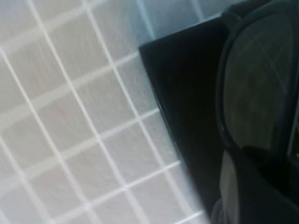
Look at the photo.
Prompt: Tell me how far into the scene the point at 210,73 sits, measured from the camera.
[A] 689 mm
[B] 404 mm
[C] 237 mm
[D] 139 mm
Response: [C]

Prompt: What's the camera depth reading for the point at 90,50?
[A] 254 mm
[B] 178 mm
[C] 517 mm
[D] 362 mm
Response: [A]

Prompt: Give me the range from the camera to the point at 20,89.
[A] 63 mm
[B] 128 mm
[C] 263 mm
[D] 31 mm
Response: [C]

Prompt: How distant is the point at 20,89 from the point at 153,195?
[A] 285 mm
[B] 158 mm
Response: [B]

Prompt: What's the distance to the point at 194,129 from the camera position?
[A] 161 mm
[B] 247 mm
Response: [B]

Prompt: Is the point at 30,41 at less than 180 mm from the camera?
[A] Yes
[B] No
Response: [B]

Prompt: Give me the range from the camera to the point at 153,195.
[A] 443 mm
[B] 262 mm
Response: [B]

